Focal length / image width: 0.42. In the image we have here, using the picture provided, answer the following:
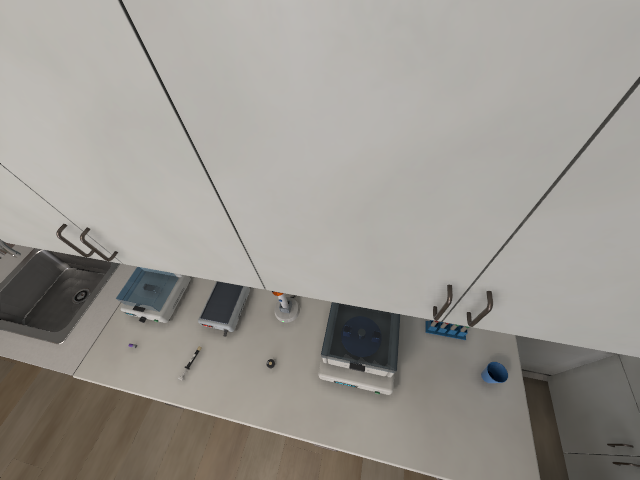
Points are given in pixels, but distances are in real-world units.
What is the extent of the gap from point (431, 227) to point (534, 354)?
1632mm

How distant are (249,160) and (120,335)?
4.013 ft

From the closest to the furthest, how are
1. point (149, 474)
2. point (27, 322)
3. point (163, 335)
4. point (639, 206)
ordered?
point (639, 206), point (163, 335), point (27, 322), point (149, 474)

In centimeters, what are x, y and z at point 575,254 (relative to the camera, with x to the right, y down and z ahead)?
(33.2, 1.9, 36.7)

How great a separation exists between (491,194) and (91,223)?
0.75 m

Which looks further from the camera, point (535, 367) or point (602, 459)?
point (535, 367)

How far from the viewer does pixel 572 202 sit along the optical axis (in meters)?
0.30

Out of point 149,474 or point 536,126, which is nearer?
point 536,126

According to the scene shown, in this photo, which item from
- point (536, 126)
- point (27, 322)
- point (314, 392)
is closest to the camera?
point (536, 126)

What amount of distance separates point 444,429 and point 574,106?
1.03 metres

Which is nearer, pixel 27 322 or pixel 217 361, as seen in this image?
pixel 217 361

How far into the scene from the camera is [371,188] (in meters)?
0.35

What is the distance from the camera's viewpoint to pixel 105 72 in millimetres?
301

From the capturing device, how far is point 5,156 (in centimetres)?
47.2

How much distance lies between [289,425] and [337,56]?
1.07 m

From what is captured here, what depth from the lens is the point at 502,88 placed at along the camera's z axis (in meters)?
0.23

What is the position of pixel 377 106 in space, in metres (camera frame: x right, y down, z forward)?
(0.054, -0.126, 0.266)

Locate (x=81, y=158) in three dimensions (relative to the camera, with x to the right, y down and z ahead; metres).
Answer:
(-0.365, -0.125, 0.431)

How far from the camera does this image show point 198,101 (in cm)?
30.5

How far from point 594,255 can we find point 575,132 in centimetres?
20.6

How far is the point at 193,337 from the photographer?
1.16 meters

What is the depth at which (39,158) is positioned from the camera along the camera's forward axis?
0.46m

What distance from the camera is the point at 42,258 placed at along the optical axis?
1.50 m
